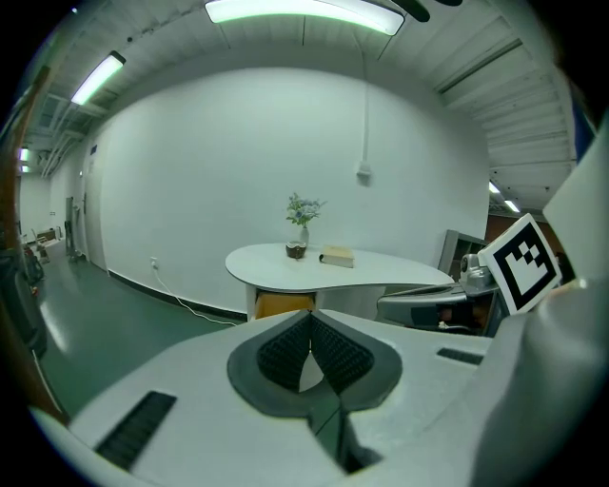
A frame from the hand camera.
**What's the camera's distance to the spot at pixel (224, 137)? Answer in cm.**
Depth: 56.6 centimeters.

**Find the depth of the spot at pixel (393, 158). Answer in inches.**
About 28.7 inches.

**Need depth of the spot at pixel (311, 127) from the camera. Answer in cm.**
62.8 centimeters, roughly.

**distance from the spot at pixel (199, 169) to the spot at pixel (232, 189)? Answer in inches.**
Somewhere around 8.5 inches.

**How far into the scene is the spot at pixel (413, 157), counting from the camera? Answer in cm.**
The spot at pixel (413, 157) sits about 74.2 centimeters away.

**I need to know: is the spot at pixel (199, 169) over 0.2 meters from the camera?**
yes

